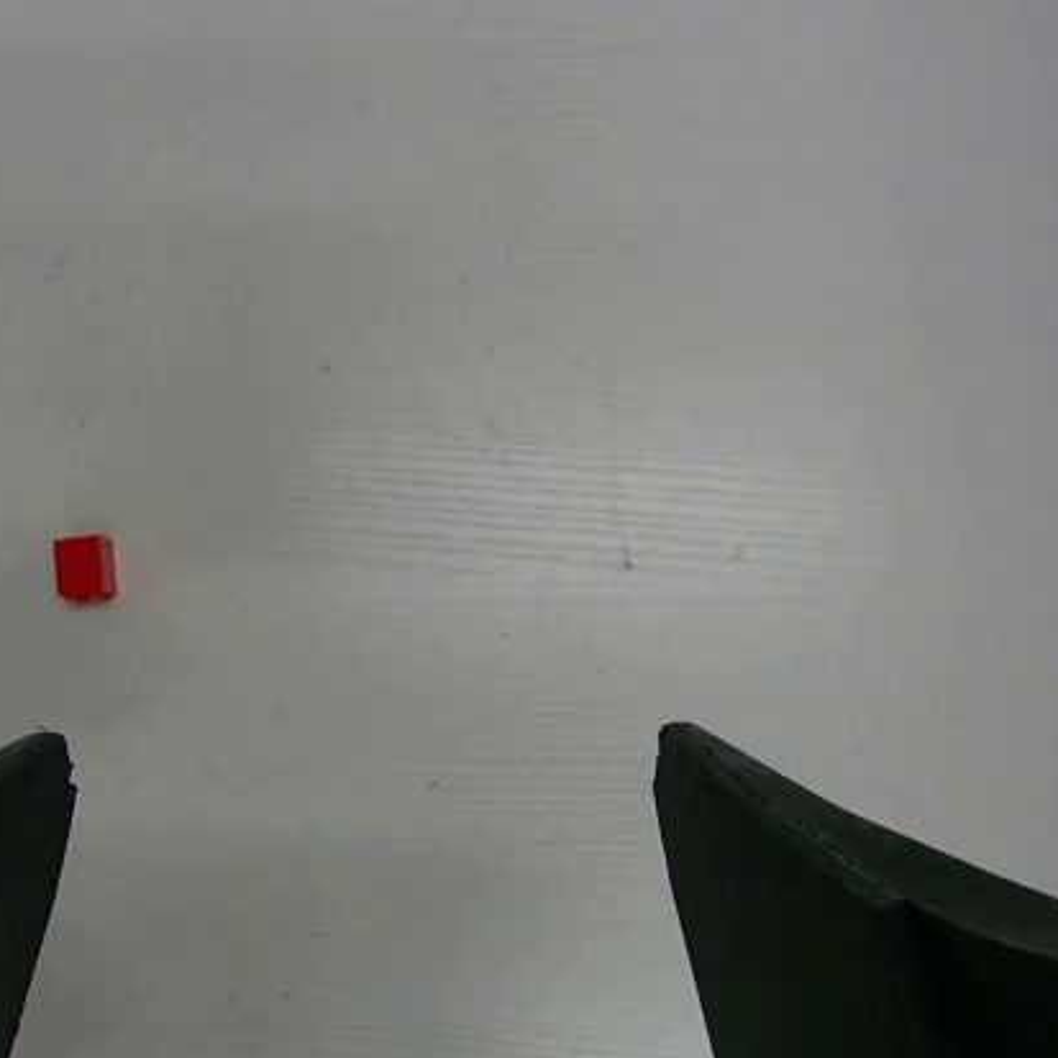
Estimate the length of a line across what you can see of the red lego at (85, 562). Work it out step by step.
Actual size ~ 2.2 cm
Opposite edges: (85, 536), (85, 603)
Size in pixels = 603 - 536 = 67 px
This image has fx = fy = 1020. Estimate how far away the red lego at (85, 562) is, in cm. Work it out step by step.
Depth = focal length * actual size / size in pixels = 1020 * 2.2 / 67 = 33.5 cm
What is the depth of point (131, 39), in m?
0.360
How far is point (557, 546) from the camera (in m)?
0.347
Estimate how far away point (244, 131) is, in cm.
35.7
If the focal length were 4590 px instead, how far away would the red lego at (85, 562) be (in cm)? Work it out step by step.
Depth = focal length * actual size / size in pixels = 4590 * 2.2 / 67 = 150.7 cm
